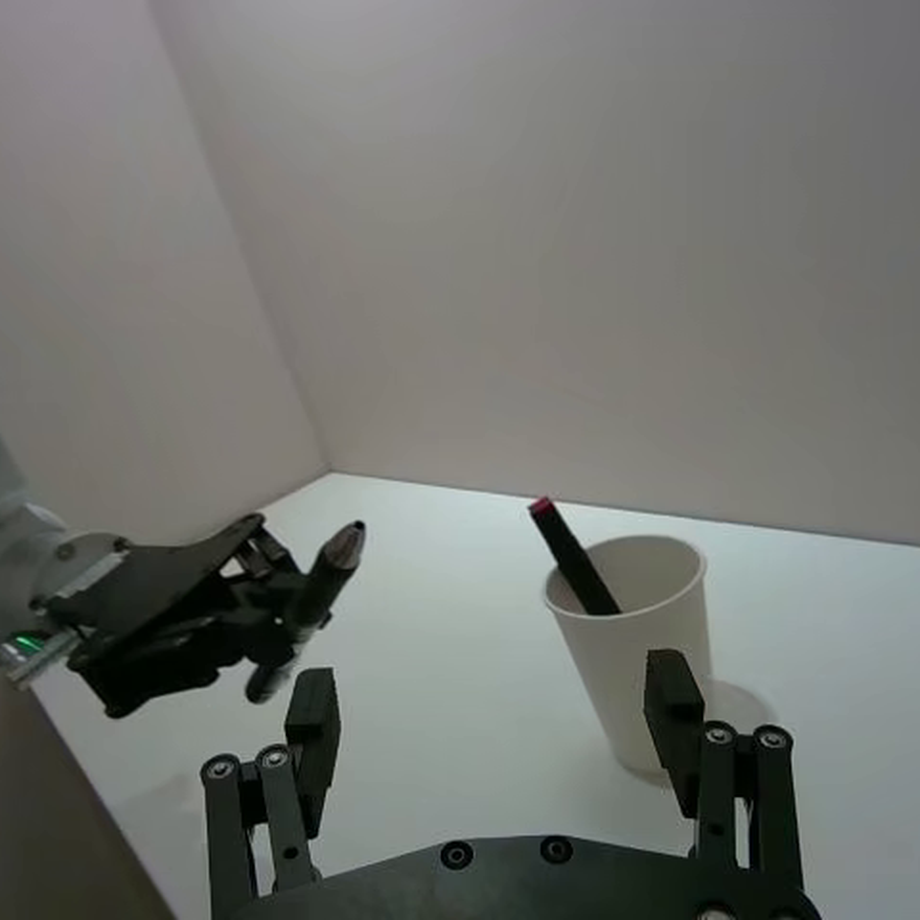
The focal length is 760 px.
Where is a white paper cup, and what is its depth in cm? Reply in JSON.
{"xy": [654, 574], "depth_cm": 43.8}
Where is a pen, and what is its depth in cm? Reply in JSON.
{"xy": [574, 560], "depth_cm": 41.5}
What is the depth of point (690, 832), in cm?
37.9
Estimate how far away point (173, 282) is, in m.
0.96
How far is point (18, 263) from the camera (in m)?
0.83
